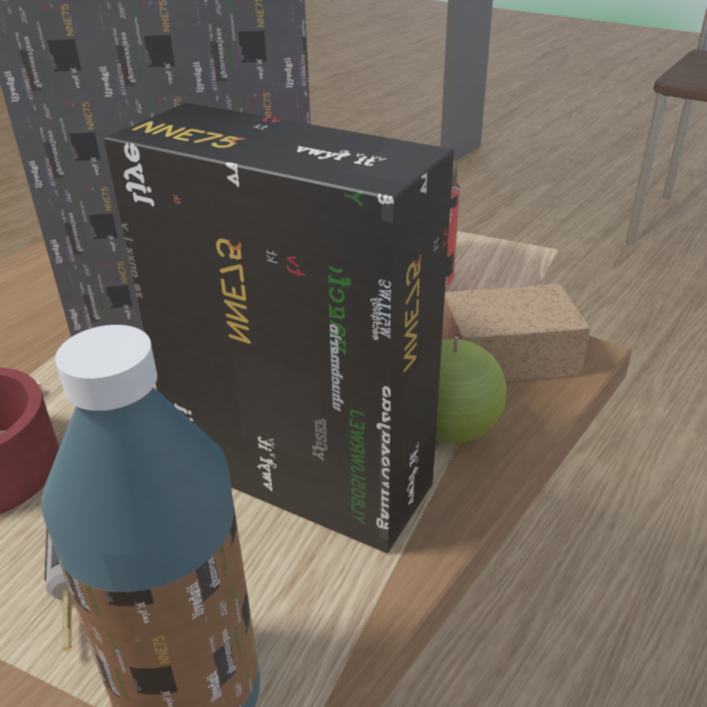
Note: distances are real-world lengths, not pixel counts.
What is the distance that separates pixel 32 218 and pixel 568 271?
65.36 inches

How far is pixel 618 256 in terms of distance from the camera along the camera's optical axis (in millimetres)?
2147

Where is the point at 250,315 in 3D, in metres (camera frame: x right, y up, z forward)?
(-0.051, 0.019, 0.377)

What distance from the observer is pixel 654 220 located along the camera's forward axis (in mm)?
2332

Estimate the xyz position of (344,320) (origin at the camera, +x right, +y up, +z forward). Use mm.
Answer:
(-4, 15, 348)

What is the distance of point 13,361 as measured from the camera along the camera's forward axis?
0.58m

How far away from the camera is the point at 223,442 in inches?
17.58

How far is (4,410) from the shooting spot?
506 mm

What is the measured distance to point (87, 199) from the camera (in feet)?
1.62

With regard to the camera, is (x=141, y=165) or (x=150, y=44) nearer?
(x=141, y=165)

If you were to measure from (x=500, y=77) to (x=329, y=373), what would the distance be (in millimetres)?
3593

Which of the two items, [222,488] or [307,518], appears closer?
[222,488]

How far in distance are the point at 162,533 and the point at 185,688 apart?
8.8 cm

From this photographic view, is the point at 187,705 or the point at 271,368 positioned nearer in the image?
the point at 187,705

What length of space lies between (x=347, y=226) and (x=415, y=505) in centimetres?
19.5

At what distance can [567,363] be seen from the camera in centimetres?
54.8

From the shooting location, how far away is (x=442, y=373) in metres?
0.46

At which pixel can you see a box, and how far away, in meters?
[294, 302], 0.358 meters
